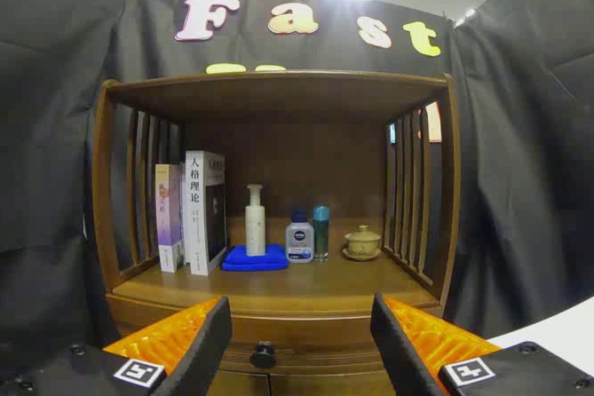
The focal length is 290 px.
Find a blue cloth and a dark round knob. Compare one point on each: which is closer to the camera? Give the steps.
Blue cloth: at (238, 261), depth ≈ 55.9 cm
Dark round knob: at (261, 357), depth ≈ 33.8 cm
Comparison: 33.8 < 55.9
Answer: dark round knob
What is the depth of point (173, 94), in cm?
44.3
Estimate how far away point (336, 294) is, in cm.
44.2
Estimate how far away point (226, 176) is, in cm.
72.4
